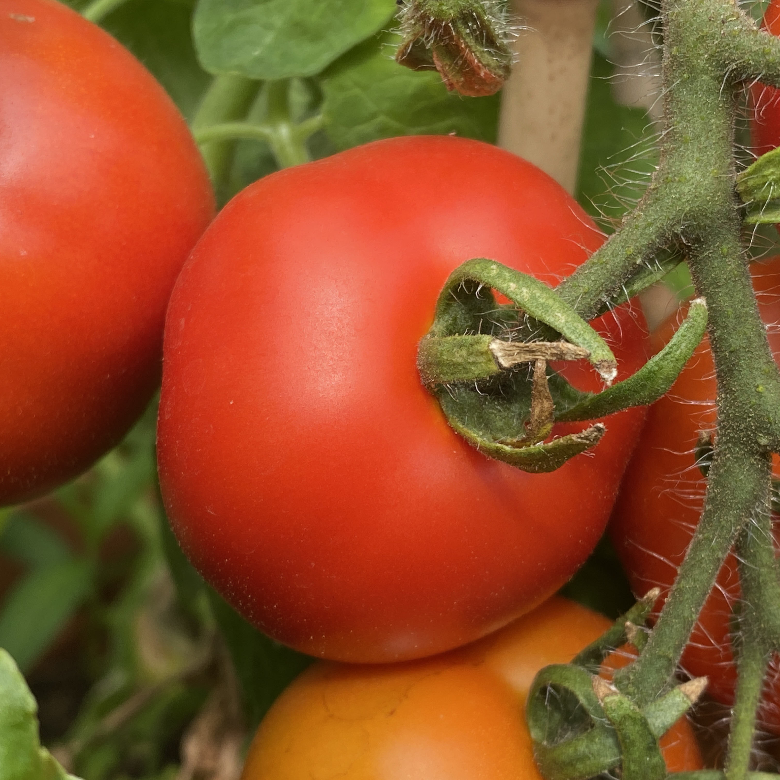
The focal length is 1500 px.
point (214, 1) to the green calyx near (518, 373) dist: 9 cm
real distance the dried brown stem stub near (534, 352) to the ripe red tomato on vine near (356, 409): 2 cm
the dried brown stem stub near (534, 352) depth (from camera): 17 cm
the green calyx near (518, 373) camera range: 18 cm
